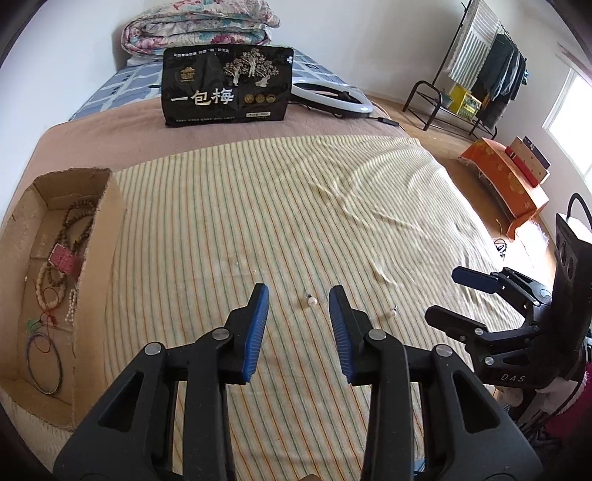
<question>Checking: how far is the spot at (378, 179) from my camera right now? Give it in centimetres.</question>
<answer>35 cm</answer>
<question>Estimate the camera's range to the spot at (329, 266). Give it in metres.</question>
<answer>0.24 m</answer>
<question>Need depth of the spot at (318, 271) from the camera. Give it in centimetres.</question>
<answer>24 cm</answer>
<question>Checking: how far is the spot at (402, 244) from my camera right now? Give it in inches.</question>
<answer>11 in</answer>
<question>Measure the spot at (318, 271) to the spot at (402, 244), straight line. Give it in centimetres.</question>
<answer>13 cm</answer>
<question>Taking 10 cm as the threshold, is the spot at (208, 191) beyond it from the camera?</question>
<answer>yes</answer>
